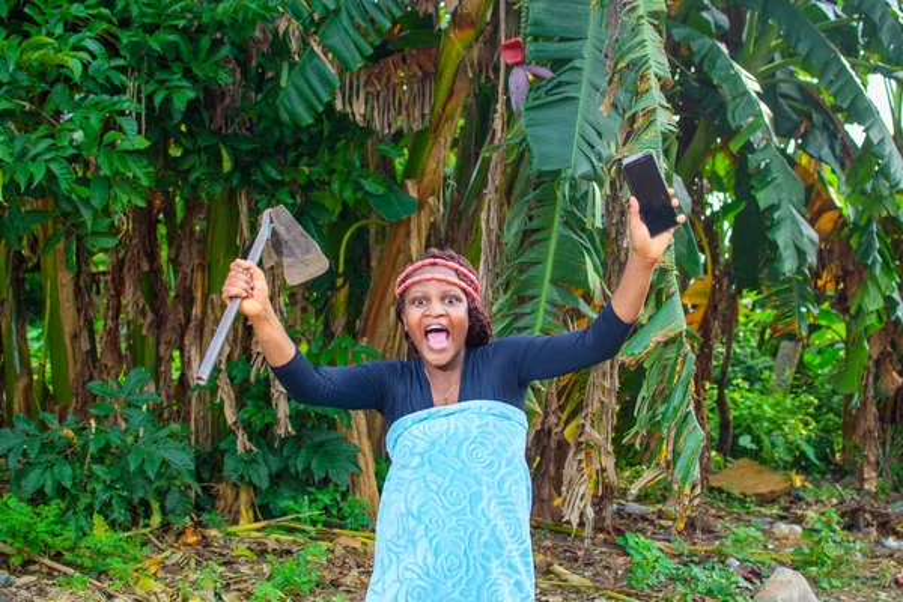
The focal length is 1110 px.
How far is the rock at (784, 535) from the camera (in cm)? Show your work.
Endpoints: (769, 533), (802, 533)
Physical size ≈ 17.8 cm
Size in the image = 802 − 769 = 33 px
Depth = focal length × physical size ÷ size in the image = 1110 × 17.8 ÷ 33 = 598.7 cm
